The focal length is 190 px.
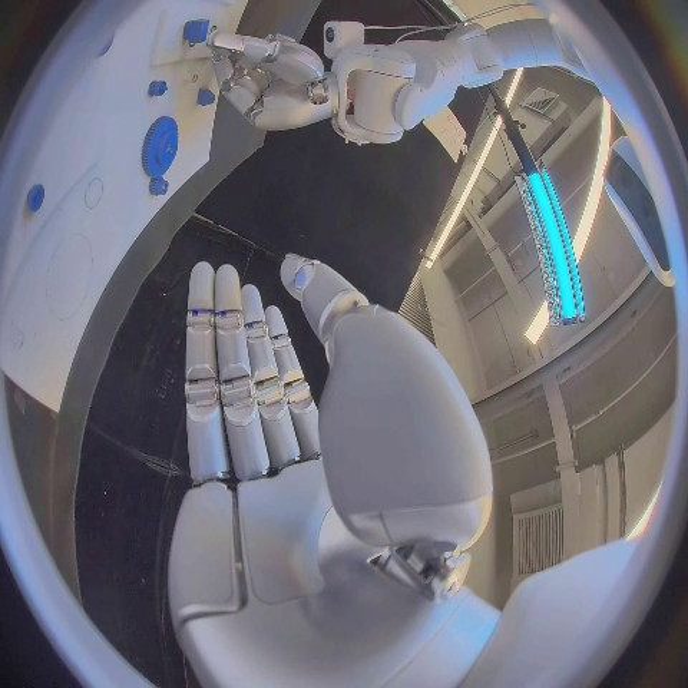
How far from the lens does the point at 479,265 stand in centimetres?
226.0

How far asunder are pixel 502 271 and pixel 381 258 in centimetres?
173.5

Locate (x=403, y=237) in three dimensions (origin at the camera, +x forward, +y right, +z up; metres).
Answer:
(1.018, 0.379, 0.491)

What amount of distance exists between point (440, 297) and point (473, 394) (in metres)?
0.98

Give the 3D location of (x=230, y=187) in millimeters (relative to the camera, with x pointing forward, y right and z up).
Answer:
(723, -511, 596)

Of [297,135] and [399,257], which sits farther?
[399,257]

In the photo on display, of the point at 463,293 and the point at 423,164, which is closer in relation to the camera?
the point at 423,164

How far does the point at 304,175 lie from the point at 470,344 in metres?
2.49

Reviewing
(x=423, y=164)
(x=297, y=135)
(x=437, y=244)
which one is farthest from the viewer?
(x=437, y=244)

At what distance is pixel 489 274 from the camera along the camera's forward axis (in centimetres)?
217.0

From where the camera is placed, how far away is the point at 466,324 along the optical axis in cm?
238.2

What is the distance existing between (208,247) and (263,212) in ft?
0.96

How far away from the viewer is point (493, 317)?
2.13 meters

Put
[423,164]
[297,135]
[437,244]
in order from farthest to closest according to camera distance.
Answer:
[437,244] → [423,164] → [297,135]

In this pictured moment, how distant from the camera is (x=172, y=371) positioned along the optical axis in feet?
1.87

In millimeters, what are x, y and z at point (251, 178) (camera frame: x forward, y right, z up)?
(735, -405, 623)

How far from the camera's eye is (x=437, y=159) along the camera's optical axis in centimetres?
84.2

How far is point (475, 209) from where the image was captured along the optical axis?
91.91 inches

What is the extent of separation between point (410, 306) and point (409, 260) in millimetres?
581

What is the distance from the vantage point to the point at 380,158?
2.661ft

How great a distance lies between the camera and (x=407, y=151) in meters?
0.81

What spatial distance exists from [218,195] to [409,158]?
0.99m

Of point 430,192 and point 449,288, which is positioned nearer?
point 430,192
